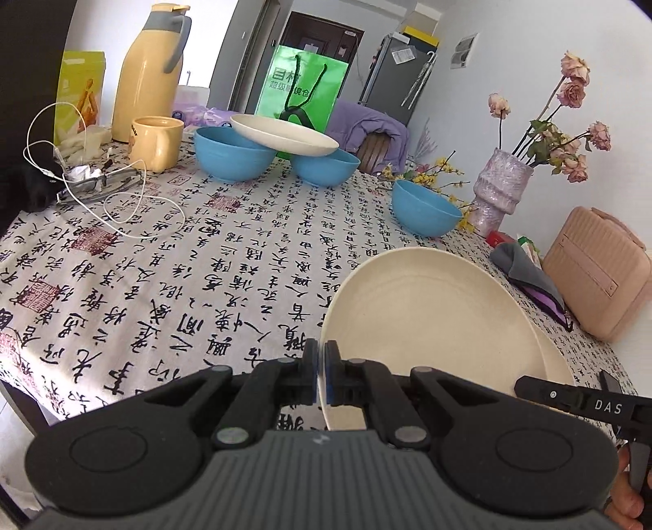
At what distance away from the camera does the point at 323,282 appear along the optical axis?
0.33m

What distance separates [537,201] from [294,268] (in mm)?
1096

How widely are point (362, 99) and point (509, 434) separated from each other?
337.9 cm

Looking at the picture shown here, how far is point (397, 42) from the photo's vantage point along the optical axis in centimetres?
239.4

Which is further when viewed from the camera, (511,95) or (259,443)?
(511,95)

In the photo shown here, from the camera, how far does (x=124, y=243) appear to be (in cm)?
26.3

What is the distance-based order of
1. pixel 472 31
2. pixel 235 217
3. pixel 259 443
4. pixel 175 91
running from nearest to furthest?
pixel 259 443, pixel 235 217, pixel 175 91, pixel 472 31

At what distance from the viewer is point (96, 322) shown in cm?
18.0

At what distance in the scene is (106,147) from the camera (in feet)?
1.42

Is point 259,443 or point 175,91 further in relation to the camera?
point 175,91

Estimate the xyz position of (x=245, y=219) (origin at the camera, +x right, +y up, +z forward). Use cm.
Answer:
(-10.0, 6.7, 38.3)

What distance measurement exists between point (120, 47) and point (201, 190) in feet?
10.69

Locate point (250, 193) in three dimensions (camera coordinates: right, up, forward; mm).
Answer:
(-113, 124, 460)

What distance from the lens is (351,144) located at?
4.145 feet

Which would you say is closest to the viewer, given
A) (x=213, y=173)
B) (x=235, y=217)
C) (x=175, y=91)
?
(x=235, y=217)

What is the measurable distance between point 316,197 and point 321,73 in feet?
1.05

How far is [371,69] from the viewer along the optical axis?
2702 mm

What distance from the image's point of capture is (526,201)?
1008 millimetres

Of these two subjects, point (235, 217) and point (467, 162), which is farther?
point (467, 162)

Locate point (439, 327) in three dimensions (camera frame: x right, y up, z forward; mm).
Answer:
(90, -43, 221)

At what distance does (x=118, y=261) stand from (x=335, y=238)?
0.28m

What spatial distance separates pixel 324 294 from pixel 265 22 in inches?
171.20

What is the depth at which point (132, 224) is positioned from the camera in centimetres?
29.1
